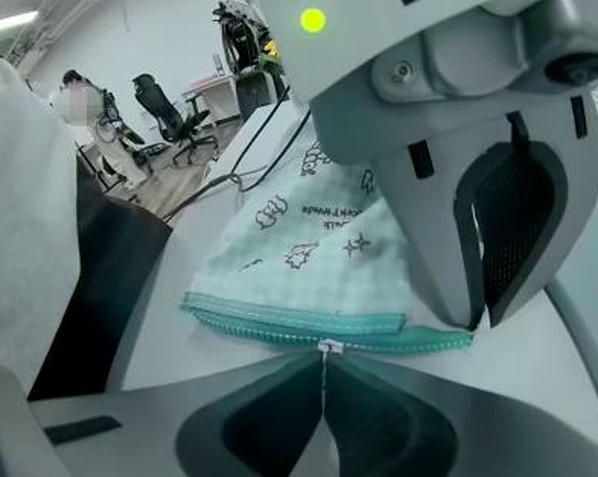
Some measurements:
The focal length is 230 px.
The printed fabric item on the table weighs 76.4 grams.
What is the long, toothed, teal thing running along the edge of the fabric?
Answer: A zipper
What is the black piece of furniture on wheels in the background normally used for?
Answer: Sitting at a desk
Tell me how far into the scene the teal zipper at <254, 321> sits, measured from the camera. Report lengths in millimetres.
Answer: Its depth is about 126 millimeters.
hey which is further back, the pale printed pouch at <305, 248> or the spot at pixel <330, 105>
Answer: The pale printed pouch at <305, 248>, by depth.
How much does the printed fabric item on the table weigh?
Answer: It weighs 76.4 grams.
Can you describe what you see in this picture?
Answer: Two gripper jaws are working at a light green printed fabric pouch with a zipper on a white table, with a person, an office chair and a desk in the background.
